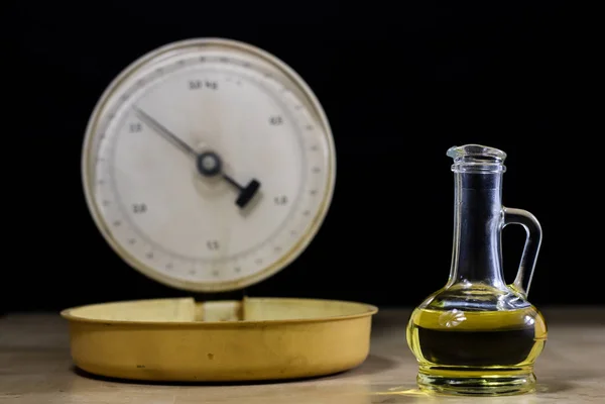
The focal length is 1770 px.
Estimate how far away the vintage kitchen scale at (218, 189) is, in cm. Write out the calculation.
Opposite edges: (218, 38), (218, 381)
Physical span ≈ 25.1 cm
Span in pixels = 381 - 38 = 343 px
Distance from the camera = focal length · physical span / span in pixels = 1770 · 25.1 / 343 = 129.5 cm
